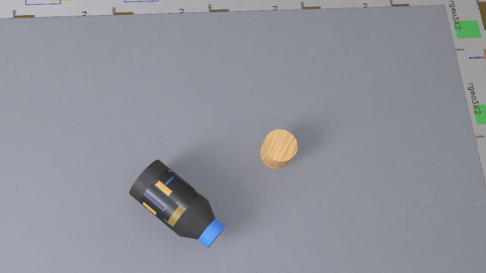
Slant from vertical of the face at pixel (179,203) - 85 degrees
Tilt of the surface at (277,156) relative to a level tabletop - 1 degree
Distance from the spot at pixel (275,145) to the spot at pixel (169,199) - 0.136 m
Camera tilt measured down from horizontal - 69 degrees
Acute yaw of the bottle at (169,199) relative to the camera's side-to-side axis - 39 degrees
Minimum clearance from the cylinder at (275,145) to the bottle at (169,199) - 0.083 m
